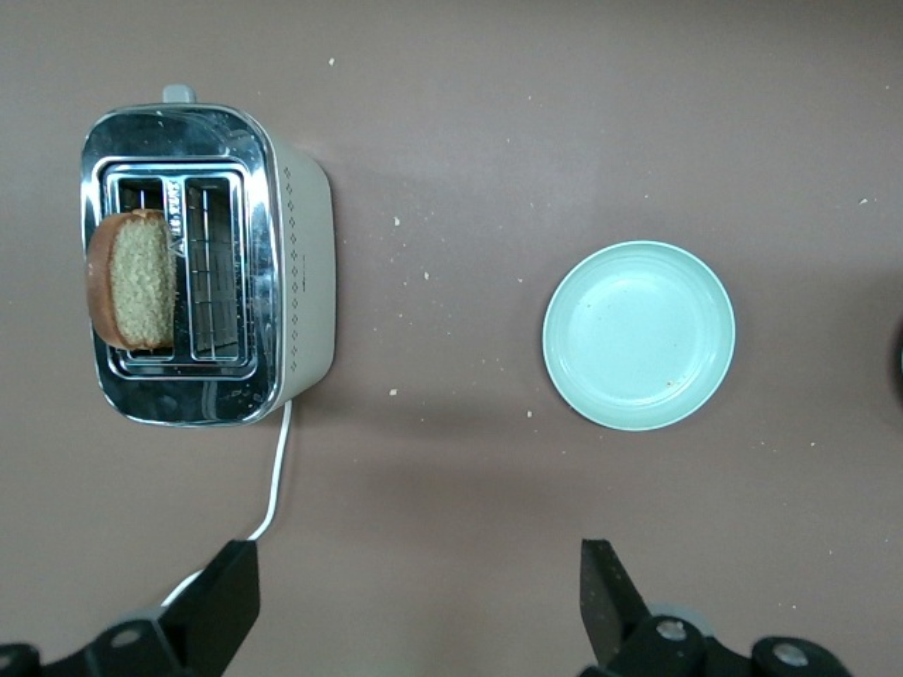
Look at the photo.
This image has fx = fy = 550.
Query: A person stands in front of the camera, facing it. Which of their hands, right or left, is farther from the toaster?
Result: left
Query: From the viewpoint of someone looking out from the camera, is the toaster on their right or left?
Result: left
